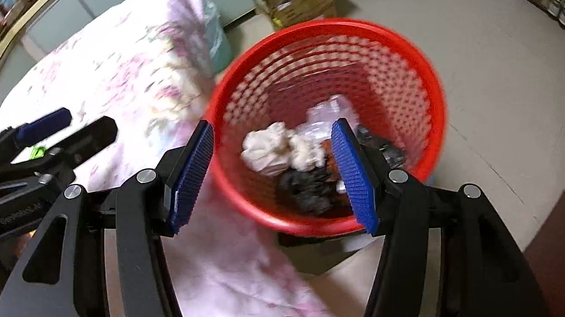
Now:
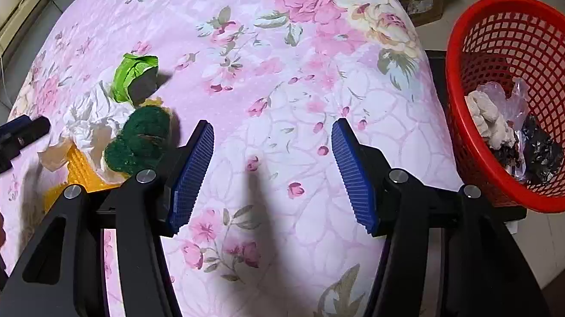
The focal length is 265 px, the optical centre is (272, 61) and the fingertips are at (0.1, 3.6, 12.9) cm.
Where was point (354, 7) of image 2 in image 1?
[144, 87]
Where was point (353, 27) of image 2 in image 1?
[140, 105]
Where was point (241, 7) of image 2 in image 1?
[91, 99]
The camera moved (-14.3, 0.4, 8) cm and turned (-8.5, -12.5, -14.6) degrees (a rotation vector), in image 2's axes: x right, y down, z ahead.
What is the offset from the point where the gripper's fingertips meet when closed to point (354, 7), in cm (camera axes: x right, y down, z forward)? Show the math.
Match in image 1: (144, 87)
Lens distortion: too large to triangulate
Depth by eye ≈ 20.5 cm
Right of the camera ≈ 6.7 cm
Down from the camera ≈ -4.5 cm
From the fingertips = (right, down, depth) − fingertips = (6.7, -4.5, 20.5) − (0.1, 3.6, 12.9) = (6.6, -8.1, 7.6) cm
Between the fingers? no
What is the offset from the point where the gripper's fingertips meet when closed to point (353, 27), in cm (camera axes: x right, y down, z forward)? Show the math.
Match in image 1: (140, 105)
Lens distortion: too large to triangulate
Depth by eye ≈ 19.1 cm
Right of the camera ≈ 6.0 cm
Down from the camera ≈ -2.6 cm
From the fingertips = (right, down, depth) − fingertips = (6.0, -2.6, 19.1) − (0.1, 3.6, 12.9) = (5.9, -6.2, 6.2) cm
Between the fingers? no
